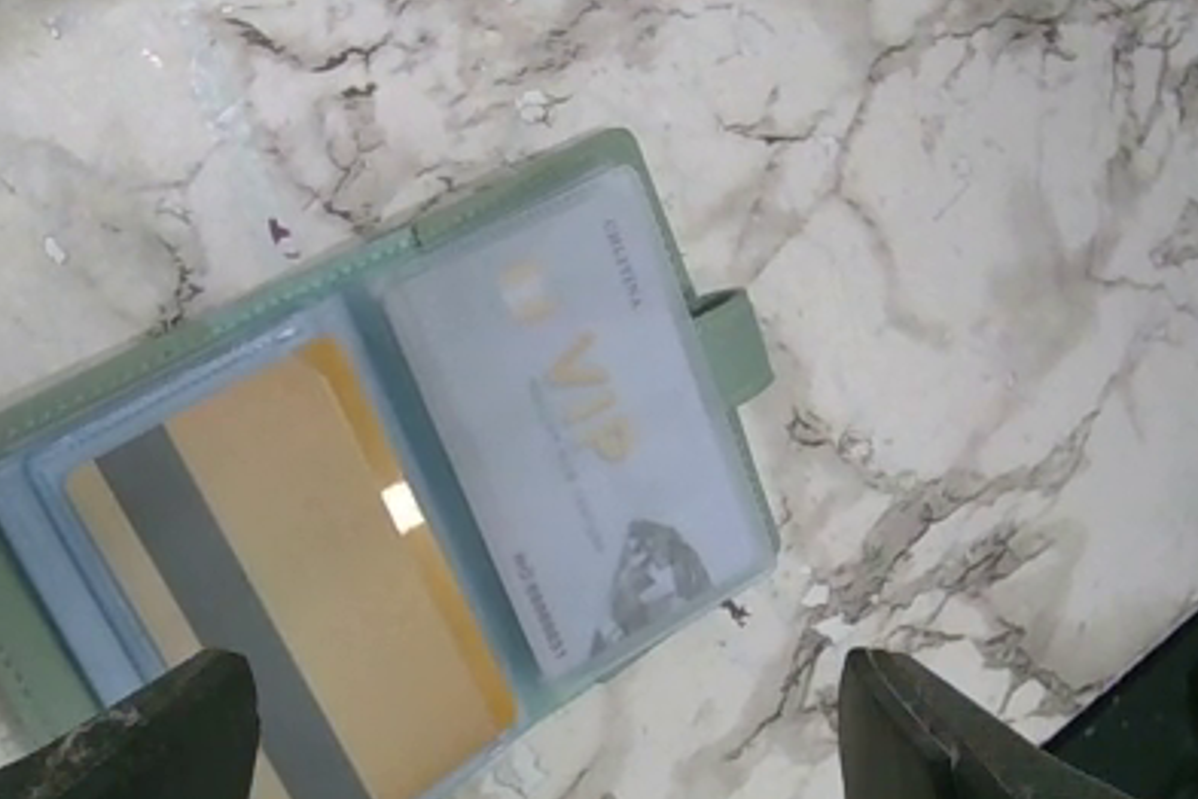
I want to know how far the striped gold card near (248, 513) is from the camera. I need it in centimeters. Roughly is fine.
23 cm
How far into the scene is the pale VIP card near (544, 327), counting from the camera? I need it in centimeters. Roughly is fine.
26 cm
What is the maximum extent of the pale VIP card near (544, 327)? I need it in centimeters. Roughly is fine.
9 cm
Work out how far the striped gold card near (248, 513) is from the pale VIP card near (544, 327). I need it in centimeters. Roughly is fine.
7 cm
